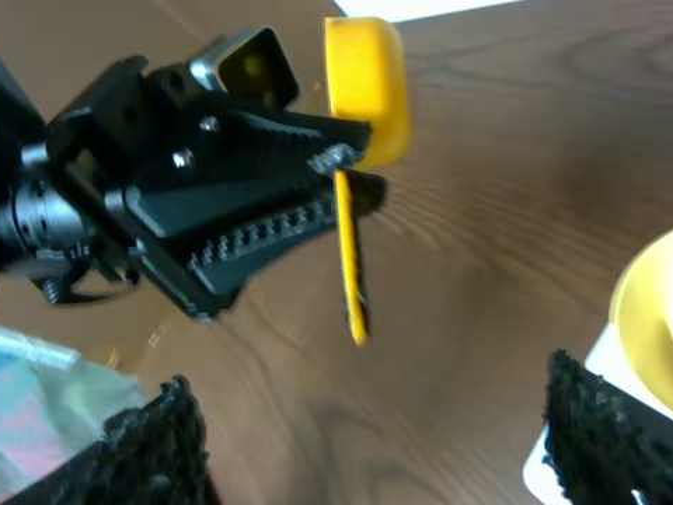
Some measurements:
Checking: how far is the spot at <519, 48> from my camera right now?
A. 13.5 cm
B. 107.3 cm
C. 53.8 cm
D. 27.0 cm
C
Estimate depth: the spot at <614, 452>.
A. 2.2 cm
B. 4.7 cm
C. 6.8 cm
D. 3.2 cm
C
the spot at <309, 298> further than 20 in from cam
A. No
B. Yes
B
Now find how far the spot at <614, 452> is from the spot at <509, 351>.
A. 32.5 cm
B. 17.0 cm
A
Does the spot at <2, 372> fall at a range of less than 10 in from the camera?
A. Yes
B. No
B
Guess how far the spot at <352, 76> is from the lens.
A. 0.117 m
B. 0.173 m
B
